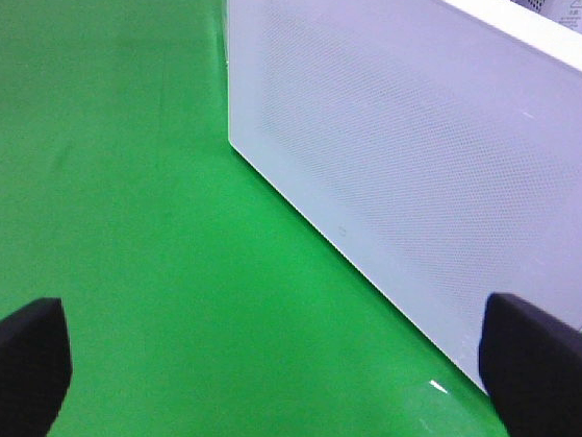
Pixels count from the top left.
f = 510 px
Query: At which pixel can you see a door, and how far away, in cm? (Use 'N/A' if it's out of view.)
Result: x=414, y=161, 32 cm
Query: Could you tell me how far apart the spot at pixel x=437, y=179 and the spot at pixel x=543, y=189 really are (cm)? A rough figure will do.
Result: 7 cm
